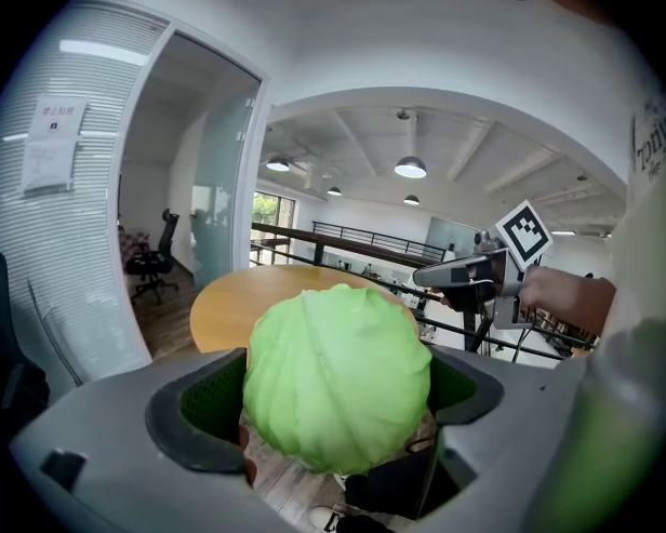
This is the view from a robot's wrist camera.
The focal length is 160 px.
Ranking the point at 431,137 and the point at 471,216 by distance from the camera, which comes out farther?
point at 471,216
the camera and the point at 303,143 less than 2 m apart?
Nope
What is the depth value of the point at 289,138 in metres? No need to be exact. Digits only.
3.8
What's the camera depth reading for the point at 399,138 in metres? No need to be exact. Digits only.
3.5
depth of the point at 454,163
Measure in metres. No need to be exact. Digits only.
3.9
